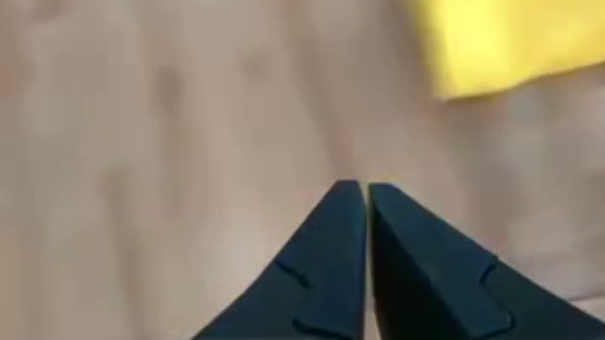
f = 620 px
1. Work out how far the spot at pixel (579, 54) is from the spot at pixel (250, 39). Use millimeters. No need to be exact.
About 231 mm
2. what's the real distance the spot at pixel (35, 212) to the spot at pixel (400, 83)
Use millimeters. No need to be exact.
About 281 mm
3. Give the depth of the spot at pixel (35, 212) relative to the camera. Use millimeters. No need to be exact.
About 466 mm
